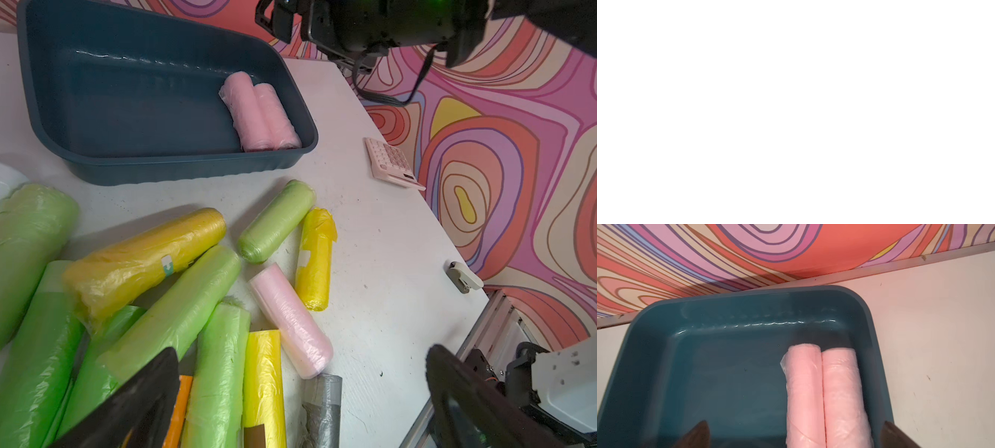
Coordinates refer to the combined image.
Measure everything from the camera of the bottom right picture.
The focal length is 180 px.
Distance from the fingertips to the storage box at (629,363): 305 millimetres.
